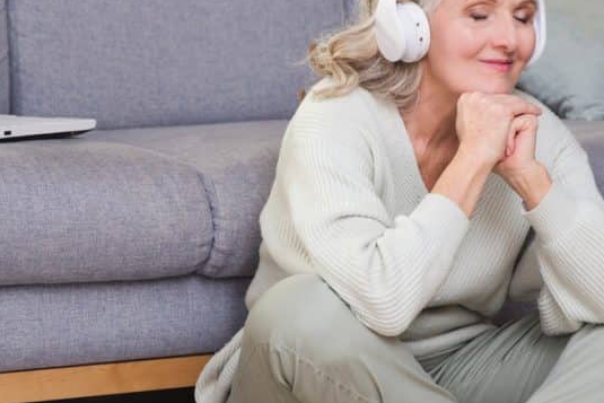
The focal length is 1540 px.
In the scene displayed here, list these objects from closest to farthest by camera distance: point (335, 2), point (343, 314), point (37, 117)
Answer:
point (343, 314)
point (37, 117)
point (335, 2)

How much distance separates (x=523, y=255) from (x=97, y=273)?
574mm

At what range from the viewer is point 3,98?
8.80ft

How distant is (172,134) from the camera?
256 centimetres

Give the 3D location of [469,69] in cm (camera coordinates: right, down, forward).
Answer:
(21, -17, 194)

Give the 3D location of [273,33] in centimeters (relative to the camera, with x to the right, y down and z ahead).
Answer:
(-5, -31, 288)

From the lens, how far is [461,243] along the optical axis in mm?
1918

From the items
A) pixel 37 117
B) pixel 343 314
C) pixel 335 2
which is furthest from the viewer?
pixel 335 2

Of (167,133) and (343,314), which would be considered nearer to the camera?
(343,314)

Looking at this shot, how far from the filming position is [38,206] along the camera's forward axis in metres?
2.02

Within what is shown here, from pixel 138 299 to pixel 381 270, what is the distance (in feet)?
1.60

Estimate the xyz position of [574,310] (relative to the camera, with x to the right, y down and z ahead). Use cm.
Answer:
(34, 14, 191)

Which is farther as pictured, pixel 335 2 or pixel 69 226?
pixel 335 2

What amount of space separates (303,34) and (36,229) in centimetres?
102

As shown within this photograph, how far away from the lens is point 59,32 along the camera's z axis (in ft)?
8.98

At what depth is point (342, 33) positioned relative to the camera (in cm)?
203

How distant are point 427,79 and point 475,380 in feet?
1.33

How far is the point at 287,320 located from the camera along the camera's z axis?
5.94ft

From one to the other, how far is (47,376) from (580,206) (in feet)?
2.45

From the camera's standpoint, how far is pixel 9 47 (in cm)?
272

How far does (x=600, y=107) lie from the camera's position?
2815mm

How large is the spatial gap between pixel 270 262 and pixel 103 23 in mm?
897

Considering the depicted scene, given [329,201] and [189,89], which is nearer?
[329,201]
